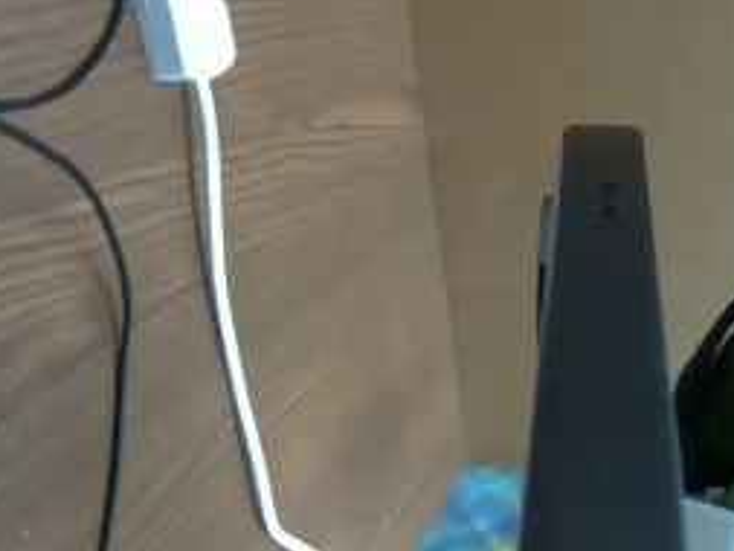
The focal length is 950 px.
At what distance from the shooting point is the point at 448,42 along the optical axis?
952 mm

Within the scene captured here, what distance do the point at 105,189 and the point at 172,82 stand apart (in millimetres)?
93

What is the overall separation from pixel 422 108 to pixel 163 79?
0.44m

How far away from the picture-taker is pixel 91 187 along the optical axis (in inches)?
20.44

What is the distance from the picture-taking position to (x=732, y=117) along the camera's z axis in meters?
0.87

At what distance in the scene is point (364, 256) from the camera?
833 mm

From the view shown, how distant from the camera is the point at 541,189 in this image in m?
0.96

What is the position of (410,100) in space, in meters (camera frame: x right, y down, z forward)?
(0.047, -0.172, 0.952)

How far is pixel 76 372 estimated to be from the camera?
50.4 cm

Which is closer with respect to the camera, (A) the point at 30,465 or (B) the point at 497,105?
(A) the point at 30,465

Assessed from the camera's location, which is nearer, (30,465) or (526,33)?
(30,465)

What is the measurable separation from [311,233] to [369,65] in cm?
19.6

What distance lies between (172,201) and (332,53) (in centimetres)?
25.8

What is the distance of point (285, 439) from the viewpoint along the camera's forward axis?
0.69 m

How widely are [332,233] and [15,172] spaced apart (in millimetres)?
328

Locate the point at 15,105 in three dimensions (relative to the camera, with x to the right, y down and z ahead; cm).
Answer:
(-15.8, -7.7, 47.6)

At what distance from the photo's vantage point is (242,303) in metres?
0.65

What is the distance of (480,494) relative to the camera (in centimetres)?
110.2

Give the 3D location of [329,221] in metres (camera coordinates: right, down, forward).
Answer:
(-0.026, -0.041, 0.769)

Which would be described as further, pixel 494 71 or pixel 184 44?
pixel 494 71

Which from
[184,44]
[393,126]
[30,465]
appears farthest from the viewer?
[393,126]

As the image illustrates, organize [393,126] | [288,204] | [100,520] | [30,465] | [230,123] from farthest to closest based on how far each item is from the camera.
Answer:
[393,126] → [288,204] → [230,123] → [100,520] → [30,465]

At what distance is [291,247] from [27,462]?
11.18 inches
